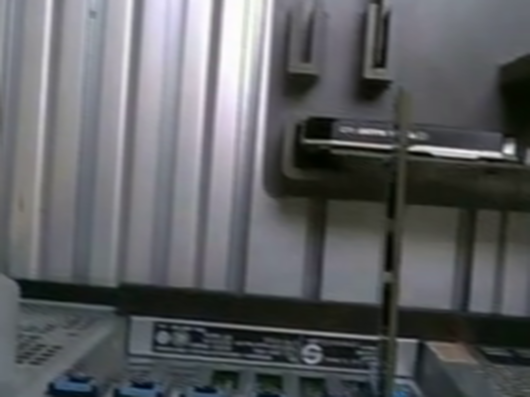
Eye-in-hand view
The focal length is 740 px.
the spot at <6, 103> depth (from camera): 14.9 in.
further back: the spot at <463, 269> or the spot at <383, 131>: The spot at <463, 269>.
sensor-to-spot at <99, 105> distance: 14.9 in.
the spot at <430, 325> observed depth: 14.2 in.
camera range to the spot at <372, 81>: 13.9 in.
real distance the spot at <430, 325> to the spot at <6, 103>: 9.4 in.
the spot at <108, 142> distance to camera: 14.9 in.
